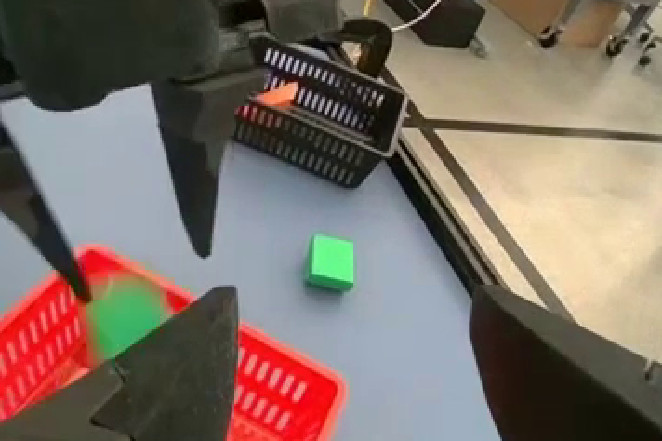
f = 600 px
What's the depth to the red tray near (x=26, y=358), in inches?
Somewhere near 11.1 inches.
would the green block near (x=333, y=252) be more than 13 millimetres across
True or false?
true
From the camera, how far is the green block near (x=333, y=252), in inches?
I'd say 15.9 inches.
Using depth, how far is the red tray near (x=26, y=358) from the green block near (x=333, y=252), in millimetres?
Somewhere around 200 millimetres.
